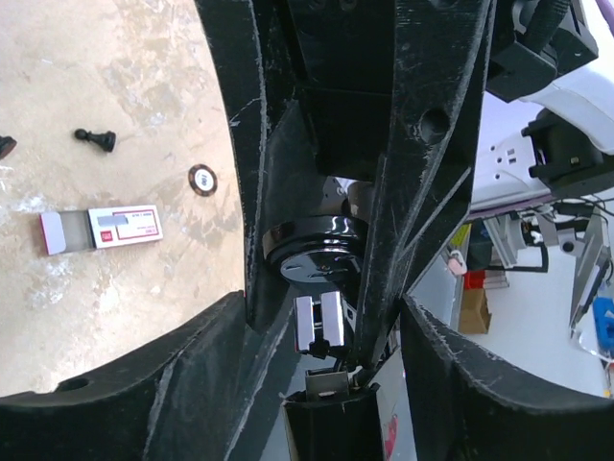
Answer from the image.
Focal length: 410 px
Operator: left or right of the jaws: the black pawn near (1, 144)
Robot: Left.
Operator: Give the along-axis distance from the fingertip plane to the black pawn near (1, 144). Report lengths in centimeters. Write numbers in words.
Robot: Nineteen centimetres.
